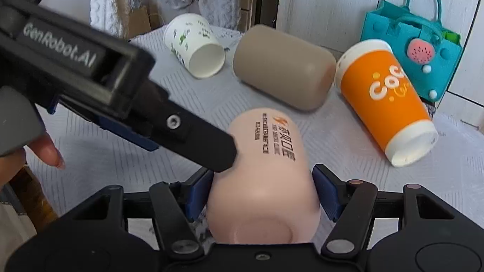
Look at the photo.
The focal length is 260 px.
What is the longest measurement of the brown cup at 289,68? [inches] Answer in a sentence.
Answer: The estimate for the length of the brown cup at 289,68 is 5 inches.
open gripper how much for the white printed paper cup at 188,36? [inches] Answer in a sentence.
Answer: A grasp on the white printed paper cup at 188,36 requires a jaw opening of about 2 inches.
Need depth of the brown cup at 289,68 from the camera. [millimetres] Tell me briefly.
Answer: The depth of the brown cup at 289,68 is 278 millimetres.
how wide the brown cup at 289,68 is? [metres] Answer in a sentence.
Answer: The true width of the brown cup at 289,68 is 0.07 metres.
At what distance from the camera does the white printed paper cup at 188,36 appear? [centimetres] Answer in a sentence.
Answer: From where the picture was taken, the white printed paper cup at 188,36 is about 32 centimetres away.
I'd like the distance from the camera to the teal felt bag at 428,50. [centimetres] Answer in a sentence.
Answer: Along the camera's viewing axis, the teal felt bag at 428,50 is 57 centimetres out.
